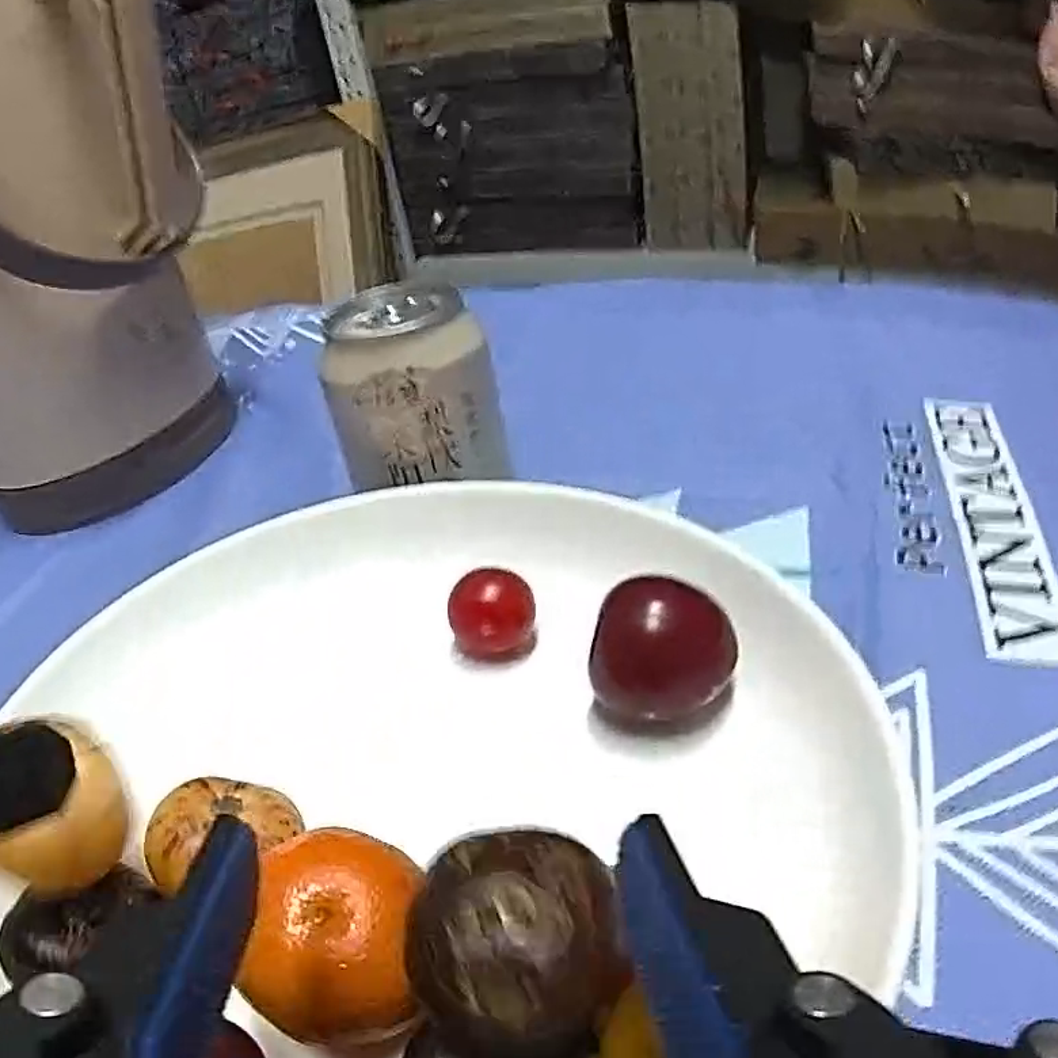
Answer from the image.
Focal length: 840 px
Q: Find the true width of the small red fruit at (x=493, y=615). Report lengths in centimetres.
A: Close to 3cm.
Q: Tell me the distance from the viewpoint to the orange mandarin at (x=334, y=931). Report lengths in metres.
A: The camera is 0.15m from the orange mandarin at (x=334, y=931).
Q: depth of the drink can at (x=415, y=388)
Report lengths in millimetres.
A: Around 282mm.
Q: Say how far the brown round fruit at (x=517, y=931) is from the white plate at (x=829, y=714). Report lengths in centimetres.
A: Just about 11cm.
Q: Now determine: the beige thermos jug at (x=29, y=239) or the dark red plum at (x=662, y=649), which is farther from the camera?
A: Looks like the beige thermos jug.
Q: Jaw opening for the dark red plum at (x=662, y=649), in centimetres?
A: 4cm
